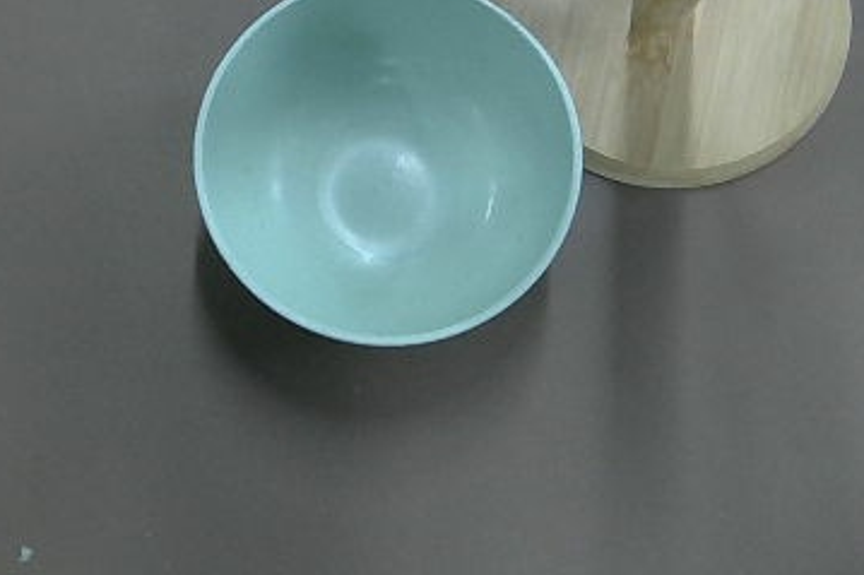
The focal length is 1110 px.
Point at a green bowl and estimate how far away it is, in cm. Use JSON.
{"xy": [388, 152], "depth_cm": 43.6}
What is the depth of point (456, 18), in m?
0.410
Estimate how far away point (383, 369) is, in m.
0.423
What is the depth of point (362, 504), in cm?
41.0
